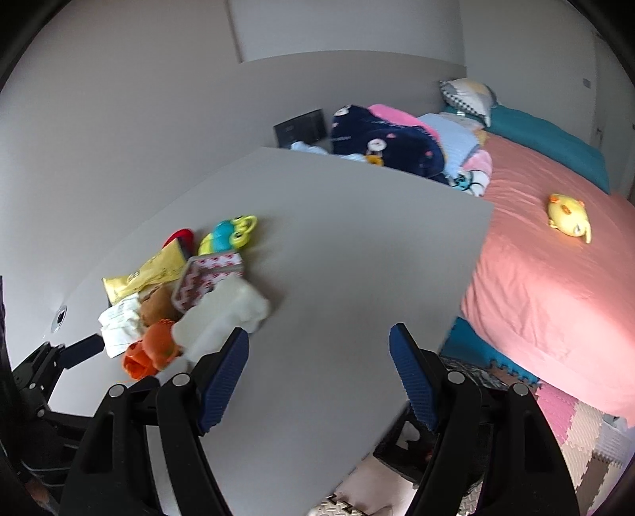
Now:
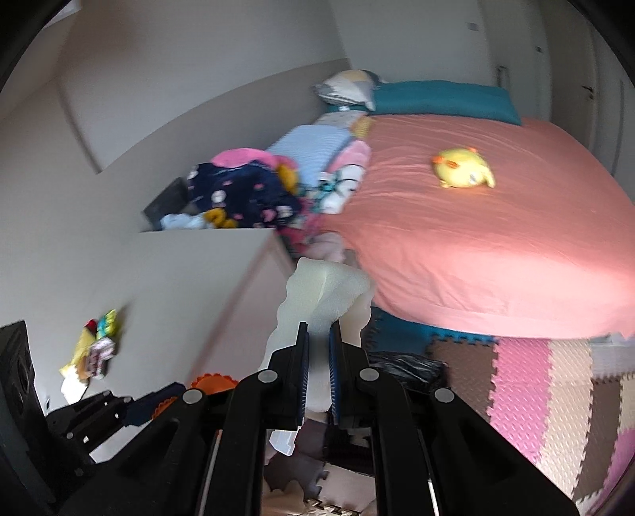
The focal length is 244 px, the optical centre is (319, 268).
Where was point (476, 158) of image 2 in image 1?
[583, 212]
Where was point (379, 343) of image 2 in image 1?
[444, 351]
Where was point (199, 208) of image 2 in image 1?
[339, 149]
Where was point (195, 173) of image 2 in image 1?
[345, 111]
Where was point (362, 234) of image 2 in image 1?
[487, 241]
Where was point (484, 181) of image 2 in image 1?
[583, 236]
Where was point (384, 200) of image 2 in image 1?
[505, 217]
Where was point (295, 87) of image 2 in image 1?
[426, 76]
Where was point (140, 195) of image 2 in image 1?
[277, 107]
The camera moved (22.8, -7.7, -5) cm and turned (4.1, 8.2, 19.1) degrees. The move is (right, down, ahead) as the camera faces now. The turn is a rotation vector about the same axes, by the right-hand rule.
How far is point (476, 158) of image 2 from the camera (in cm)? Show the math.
In image 1: (583, 212)
Lens distortion: too large to triangulate
Depth by eye ≈ 64.8 cm
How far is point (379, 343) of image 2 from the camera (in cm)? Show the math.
In image 1: (444, 351)
Lens distortion: too large to triangulate
Depth by eye ≈ 95.1 cm
